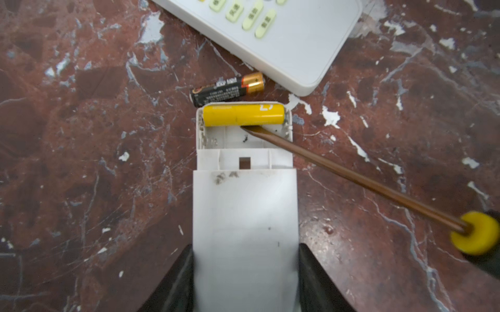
lateral correction for the black-and-gold battery at (226, 87): 11 millimetres left
the black-and-gold battery at (226, 87) distance to camera: 98 millimetres
Hand cam up/down from the tool axis for the yellow battery at (243, 115): up
the black-and-gold battery at (226, 87) vertical displacement from TCP boresight, wrist camera: 76 millimetres up
TCP correction for the white remote: 1 millimetre left; 28 millimetres up
approach-axis distance from the jaw tips to the yellow battery at (243, 115): 29 millimetres
the white remote depth value: 84 millimetres
